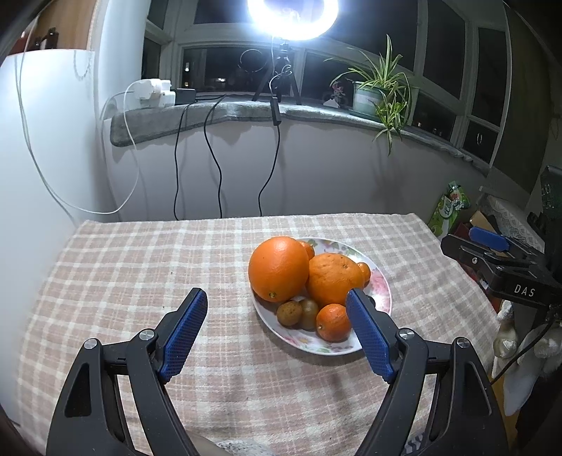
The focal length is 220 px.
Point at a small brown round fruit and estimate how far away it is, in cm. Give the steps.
Pixel: (289, 313)
Edge pixels: (277, 319), (302, 308)
Size in the image = √((302 − 277)² + (319 − 308)²) = 27 px
True size ≈ 2.7 cm
Distance = focal length × true size ÷ size in the image = 220 × 2.7 ÷ 27 = 22.0 cm
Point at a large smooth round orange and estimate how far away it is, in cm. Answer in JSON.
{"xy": [278, 269], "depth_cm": 20.4}
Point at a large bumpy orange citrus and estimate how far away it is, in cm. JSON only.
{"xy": [332, 276], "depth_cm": 22.3}
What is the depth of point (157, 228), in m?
0.348
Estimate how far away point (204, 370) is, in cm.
17.9
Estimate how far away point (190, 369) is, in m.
0.176
